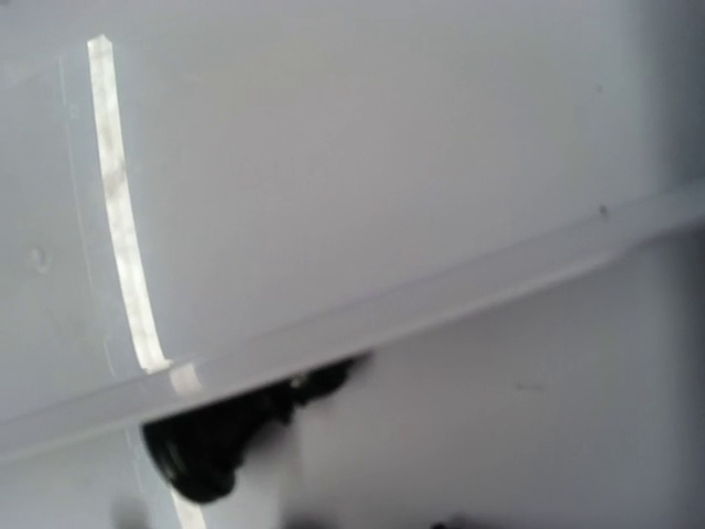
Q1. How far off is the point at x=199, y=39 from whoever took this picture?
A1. Around 90 mm.

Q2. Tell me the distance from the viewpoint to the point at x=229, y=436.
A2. Around 88 mm.

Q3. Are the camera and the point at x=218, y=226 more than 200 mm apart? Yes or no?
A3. No.

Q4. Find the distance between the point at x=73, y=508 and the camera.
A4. Around 100 mm.

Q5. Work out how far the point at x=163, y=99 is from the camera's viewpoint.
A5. Around 91 mm.

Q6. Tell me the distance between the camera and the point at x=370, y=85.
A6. Around 88 mm.

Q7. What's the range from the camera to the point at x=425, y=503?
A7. Around 92 mm.

